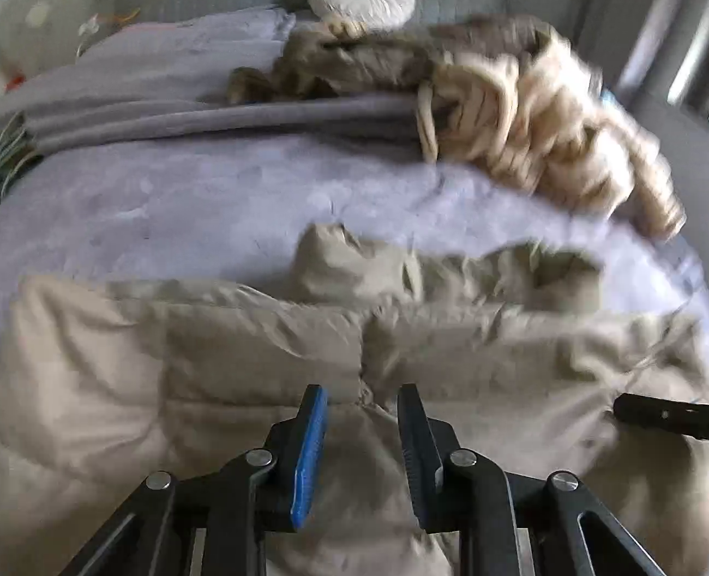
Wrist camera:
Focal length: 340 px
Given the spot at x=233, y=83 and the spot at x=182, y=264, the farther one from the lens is the spot at x=233, y=83.
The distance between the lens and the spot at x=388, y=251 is 9.1 inches.
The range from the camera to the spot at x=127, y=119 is 13.5 inches.
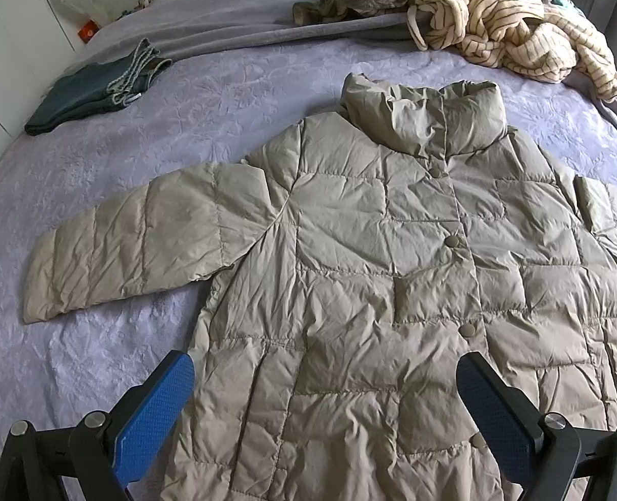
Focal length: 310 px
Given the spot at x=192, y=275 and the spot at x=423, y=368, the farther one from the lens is the spot at x=192, y=275.
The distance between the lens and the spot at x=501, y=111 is 13.1 inches.
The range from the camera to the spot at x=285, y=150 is 14.2 inches.
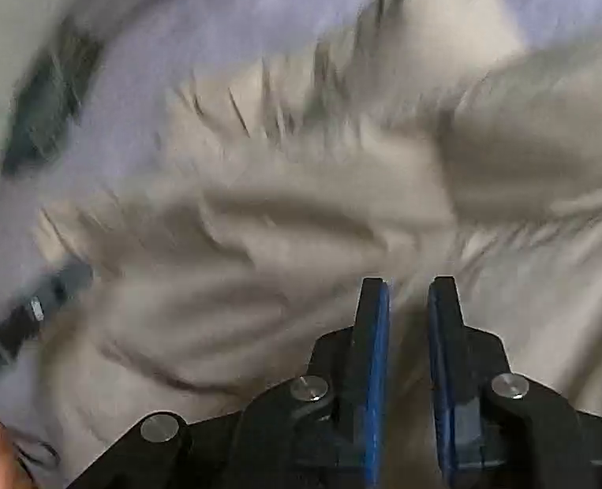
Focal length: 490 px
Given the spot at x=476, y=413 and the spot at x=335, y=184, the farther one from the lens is the spot at x=335, y=184.
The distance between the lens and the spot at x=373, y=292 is 4.3 inches.
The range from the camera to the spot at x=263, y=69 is 10.1 inches.
